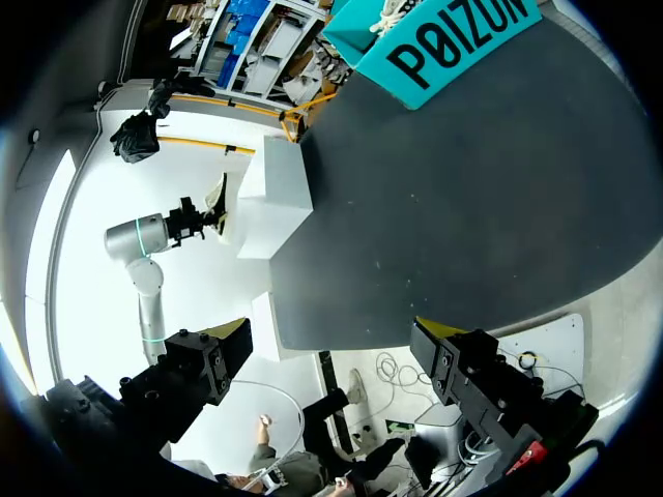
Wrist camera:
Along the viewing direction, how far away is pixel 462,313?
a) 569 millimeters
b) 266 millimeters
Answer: b
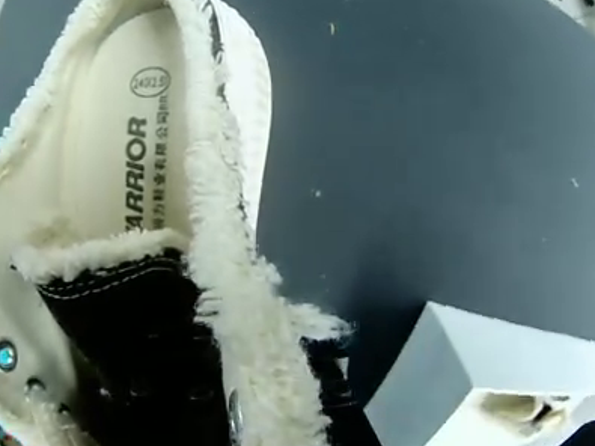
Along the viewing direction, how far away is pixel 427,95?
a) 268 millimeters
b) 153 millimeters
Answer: a
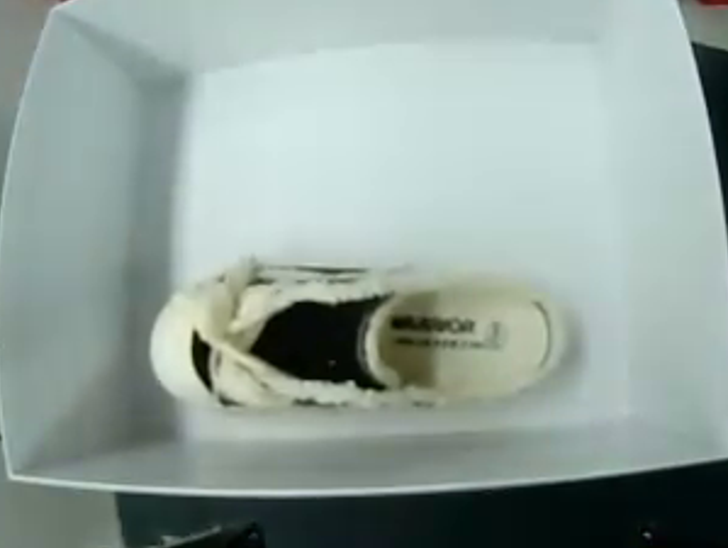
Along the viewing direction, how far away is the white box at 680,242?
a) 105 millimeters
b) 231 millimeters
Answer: b
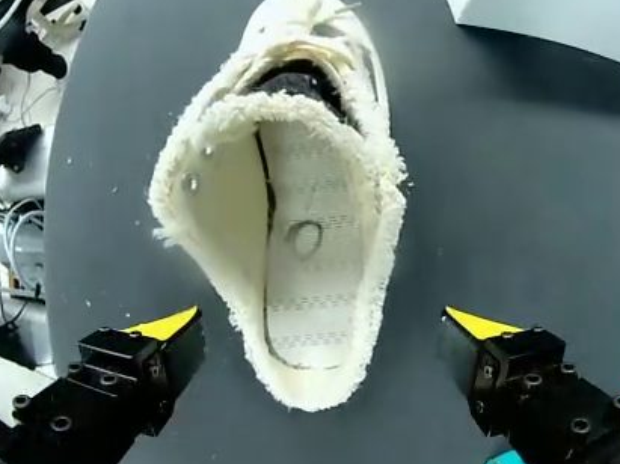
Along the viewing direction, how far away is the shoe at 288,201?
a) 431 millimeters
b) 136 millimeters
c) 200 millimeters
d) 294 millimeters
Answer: c
